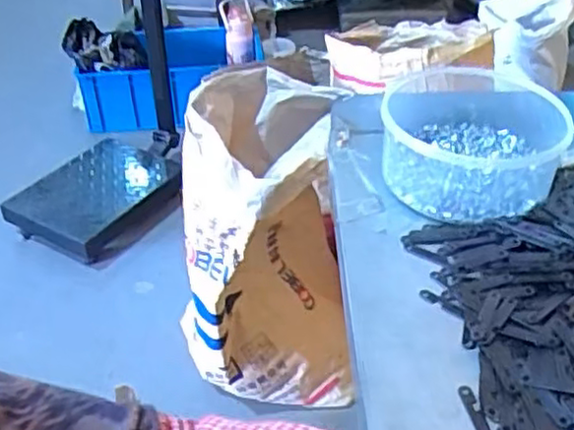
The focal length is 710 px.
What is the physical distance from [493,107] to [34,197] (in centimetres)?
143.6

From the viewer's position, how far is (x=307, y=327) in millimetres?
1399

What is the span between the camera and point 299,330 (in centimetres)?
139.0

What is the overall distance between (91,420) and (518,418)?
0.245m

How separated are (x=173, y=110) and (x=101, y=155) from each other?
25.3 centimetres

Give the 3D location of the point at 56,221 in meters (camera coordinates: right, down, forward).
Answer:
(-0.568, 0.017, 1.744)

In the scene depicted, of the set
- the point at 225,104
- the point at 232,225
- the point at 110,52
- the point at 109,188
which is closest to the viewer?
the point at 232,225

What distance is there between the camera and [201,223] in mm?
1173

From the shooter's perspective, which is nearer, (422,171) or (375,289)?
(375,289)

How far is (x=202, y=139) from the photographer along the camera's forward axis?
1.160 meters

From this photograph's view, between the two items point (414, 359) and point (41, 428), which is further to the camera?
point (414, 359)

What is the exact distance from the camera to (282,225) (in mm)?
1366

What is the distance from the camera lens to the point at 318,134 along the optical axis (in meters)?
1.248

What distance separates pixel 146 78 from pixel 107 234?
56.0 centimetres

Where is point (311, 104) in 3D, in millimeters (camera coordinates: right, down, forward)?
(47, -209, 1334)

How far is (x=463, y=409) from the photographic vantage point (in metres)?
0.424

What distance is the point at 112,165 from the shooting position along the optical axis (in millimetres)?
1969

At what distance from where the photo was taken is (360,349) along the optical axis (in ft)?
1.513

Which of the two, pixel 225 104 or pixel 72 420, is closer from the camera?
pixel 72 420

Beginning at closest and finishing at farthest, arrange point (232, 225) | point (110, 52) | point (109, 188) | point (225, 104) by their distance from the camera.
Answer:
point (232, 225) → point (225, 104) → point (109, 188) → point (110, 52)

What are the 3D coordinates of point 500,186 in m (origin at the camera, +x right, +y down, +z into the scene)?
(0.173, -0.023, 0.571)

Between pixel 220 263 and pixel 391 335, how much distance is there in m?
0.731

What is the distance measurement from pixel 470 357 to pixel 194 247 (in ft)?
2.604
